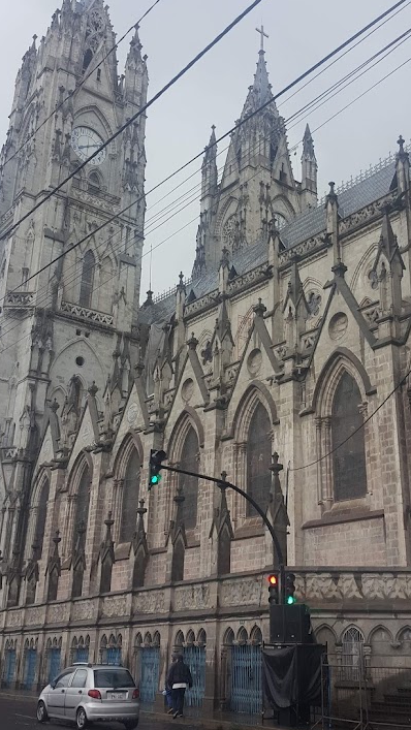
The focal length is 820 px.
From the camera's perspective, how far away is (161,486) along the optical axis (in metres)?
33.4

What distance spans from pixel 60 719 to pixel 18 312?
33.3 meters

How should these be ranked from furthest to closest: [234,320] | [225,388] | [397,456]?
[234,320] → [225,388] → [397,456]

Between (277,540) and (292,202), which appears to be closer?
(277,540)

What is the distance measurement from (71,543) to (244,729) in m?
22.6

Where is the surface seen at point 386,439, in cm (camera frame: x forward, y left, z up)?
(2290, -509, -208)

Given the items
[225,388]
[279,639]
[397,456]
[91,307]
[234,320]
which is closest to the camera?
[279,639]

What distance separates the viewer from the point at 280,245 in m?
36.9

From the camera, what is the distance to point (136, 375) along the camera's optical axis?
36.7 meters

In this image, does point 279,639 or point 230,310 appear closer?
point 279,639

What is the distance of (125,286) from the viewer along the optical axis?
175ft

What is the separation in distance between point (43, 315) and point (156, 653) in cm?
2726

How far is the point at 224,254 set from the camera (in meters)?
40.8

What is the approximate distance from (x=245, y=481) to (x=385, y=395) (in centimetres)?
763

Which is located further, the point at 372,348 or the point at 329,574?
the point at 372,348

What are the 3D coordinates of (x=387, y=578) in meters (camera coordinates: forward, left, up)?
(18.23, -4.03, -4.71)

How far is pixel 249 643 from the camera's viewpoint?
21376mm

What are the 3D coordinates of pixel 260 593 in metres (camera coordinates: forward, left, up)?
(21.50, -1.44, -5.90)

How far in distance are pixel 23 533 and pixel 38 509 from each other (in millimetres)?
1947

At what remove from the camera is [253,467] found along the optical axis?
95.2 feet

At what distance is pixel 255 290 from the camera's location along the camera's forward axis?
125ft

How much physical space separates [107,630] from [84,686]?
10721 millimetres

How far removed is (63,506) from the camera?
40125 millimetres
